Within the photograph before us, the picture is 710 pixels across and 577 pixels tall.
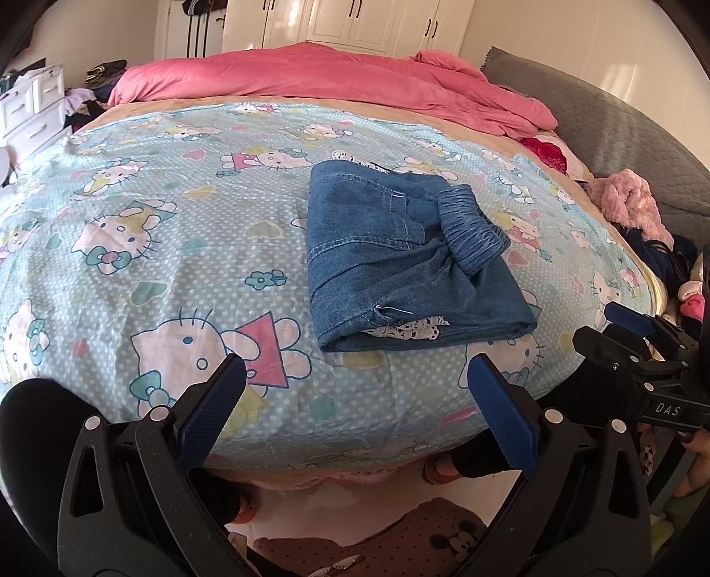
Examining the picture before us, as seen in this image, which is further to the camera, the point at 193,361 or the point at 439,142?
the point at 439,142

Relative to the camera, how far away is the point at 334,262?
0.16 meters

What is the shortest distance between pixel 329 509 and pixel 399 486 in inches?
6.38

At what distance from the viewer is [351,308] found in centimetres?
14.2

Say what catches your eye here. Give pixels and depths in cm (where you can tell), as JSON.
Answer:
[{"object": "light-blue cartoon-cat sheet", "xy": [155, 248], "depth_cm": 18.6}, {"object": "grey headboard cushion", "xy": [629, 132]}, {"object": "pink duvet", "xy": [333, 84], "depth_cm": 64.4}]

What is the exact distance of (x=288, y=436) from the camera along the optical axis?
5.87 inches

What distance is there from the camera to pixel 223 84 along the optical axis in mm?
544

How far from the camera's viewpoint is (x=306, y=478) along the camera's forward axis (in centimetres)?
33.1

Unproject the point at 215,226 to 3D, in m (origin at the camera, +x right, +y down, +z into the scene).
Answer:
(-0.122, -0.050, 0.214)

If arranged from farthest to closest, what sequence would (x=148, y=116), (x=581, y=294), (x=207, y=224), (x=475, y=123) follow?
(x=475, y=123) → (x=148, y=116) → (x=581, y=294) → (x=207, y=224)

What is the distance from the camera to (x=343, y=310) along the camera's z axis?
14.4 cm

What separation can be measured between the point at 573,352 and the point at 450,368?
0.587 ft

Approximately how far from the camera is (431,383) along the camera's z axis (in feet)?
0.58

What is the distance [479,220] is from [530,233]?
0.21 meters

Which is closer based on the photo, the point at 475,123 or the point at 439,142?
the point at 439,142

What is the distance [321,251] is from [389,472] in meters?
0.38

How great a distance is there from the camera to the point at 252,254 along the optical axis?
203 millimetres

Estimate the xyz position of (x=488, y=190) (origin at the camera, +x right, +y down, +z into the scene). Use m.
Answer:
(0.229, -0.159, 0.410)
